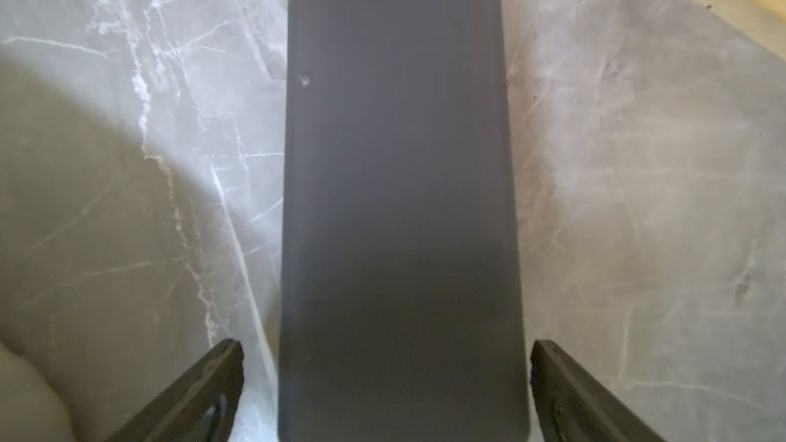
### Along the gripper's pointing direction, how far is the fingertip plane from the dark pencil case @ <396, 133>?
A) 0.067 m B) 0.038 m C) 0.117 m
B)

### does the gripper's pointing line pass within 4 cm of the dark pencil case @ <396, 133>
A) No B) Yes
A)

